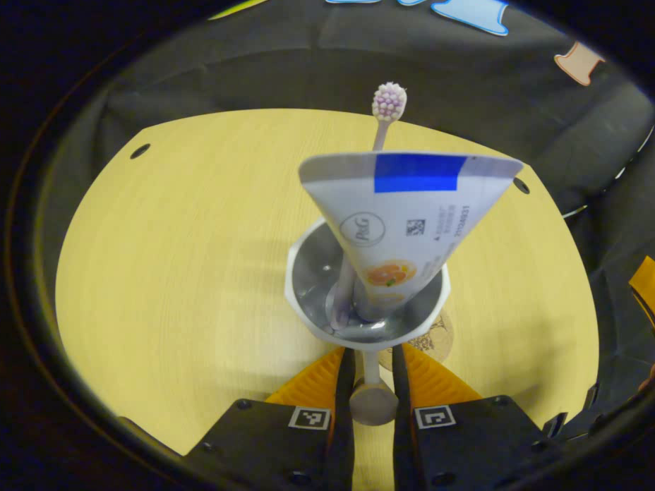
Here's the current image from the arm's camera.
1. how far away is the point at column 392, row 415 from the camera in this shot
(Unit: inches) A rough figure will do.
3 in
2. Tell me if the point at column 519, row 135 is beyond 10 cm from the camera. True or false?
true
